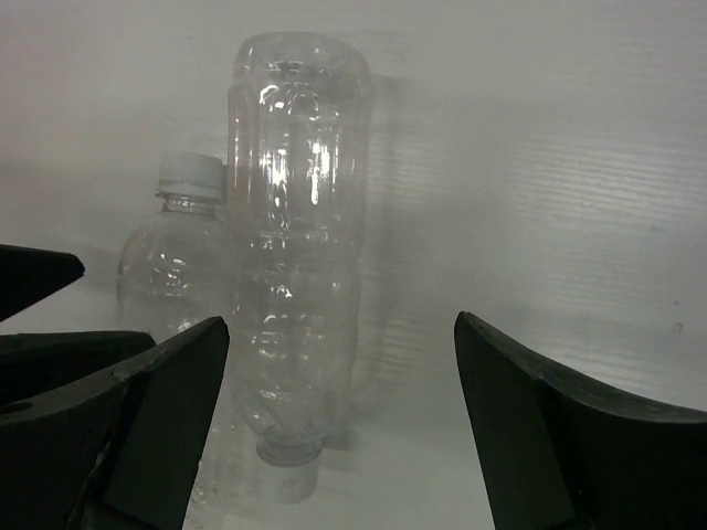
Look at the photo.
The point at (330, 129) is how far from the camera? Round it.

~19 centimetres.

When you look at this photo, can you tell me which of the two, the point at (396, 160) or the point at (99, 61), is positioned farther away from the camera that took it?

The point at (99, 61).

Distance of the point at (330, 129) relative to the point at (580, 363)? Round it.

~16 centimetres.

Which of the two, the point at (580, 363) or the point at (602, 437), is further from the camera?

The point at (580, 363).

